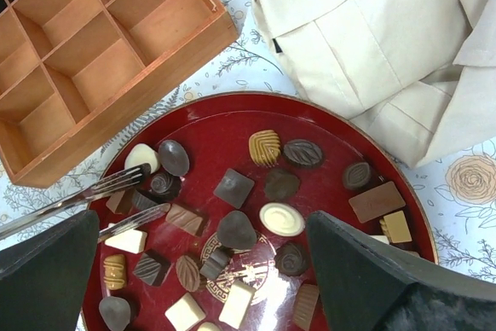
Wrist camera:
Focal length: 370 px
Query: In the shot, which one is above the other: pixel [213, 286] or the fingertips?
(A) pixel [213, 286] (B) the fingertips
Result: B
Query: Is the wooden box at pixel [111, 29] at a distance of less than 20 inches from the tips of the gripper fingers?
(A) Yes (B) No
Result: A
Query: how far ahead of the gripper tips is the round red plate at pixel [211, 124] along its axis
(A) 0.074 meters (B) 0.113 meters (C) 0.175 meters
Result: C
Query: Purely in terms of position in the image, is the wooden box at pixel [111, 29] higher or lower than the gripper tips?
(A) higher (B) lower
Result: A
